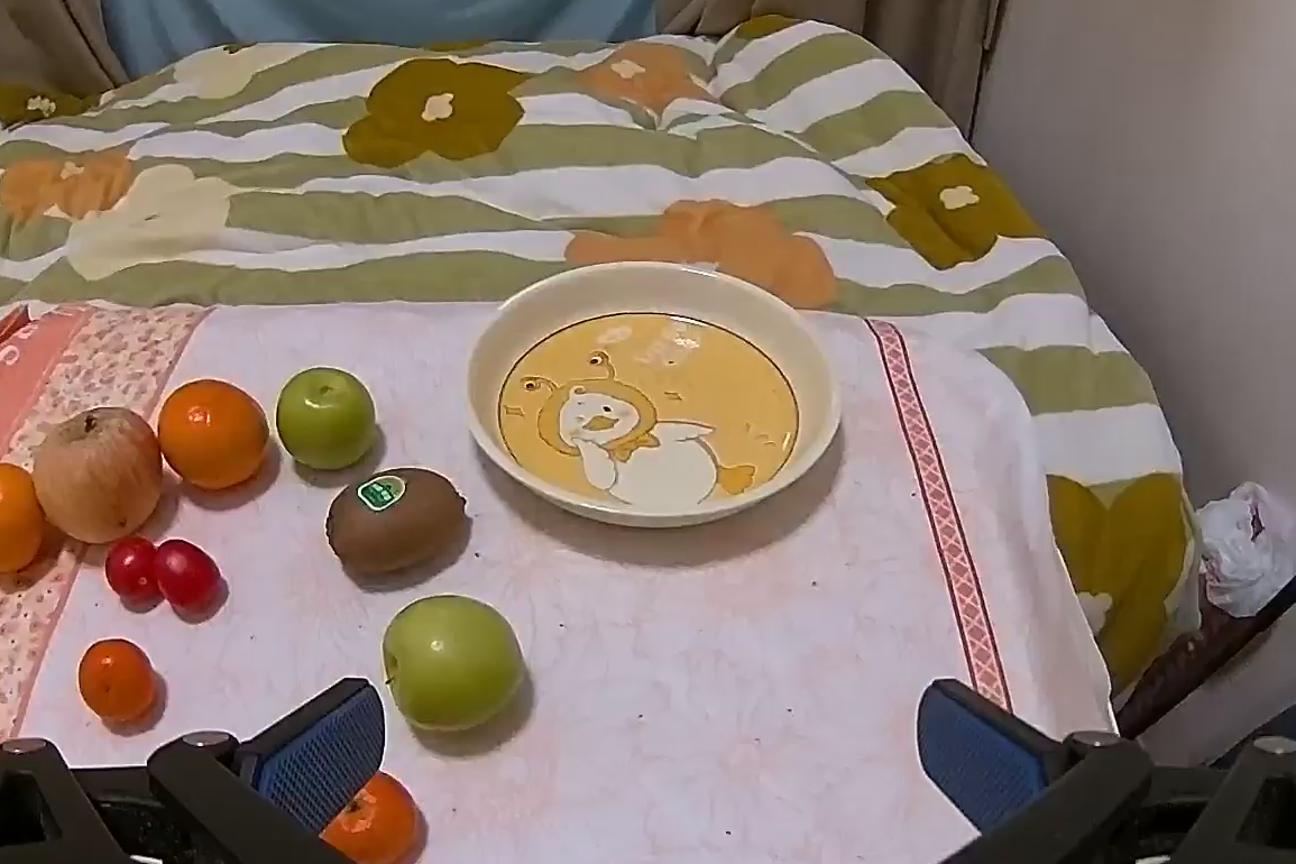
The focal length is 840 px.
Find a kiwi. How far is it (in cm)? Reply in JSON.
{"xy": [397, 521], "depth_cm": 36.3}
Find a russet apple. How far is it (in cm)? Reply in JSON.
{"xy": [100, 475], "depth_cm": 34.9}
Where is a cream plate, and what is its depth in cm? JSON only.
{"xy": [814, 426], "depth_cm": 43.2}
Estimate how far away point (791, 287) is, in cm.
83.4
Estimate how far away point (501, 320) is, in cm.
46.0
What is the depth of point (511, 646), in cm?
32.2
